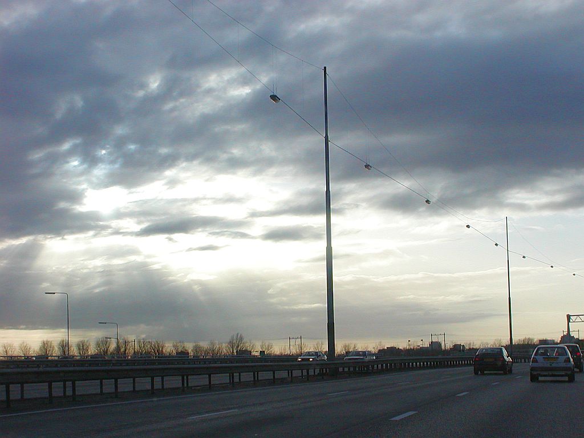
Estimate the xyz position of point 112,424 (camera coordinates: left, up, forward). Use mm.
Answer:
(3589, -4090, 13891)

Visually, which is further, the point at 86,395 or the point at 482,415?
the point at 86,395

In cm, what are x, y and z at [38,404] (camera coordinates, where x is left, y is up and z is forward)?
(713, -521, 1959)

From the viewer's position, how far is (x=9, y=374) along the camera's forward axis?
18312 mm

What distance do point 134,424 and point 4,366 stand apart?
158 ft

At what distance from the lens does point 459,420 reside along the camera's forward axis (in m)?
14.0

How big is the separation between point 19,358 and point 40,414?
59.8 m

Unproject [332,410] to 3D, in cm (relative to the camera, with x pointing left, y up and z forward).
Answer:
(-97, -455, 1658)

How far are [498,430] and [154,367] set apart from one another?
48.3ft

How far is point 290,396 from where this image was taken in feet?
72.1

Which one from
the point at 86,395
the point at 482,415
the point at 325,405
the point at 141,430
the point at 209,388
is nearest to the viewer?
the point at 141,430

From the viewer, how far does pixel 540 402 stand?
18688 millimetres

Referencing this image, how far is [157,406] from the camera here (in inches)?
716

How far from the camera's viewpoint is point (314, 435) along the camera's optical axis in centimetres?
1177

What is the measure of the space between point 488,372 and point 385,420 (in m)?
32.4

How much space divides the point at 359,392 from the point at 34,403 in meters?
10.6

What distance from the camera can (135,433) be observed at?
1233cm

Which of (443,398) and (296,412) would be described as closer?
(296,412)

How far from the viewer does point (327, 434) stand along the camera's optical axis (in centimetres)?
1181

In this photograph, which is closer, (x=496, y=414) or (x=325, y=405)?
(x=496, y=414)

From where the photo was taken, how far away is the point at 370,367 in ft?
184

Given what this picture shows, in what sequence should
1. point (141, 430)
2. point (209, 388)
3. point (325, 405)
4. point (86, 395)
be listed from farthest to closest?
1. point (209, 388)
2. point (86, 395)
3. point (325, 405)
4. point (141, 430)

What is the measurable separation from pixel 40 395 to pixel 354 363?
2085 centimetres
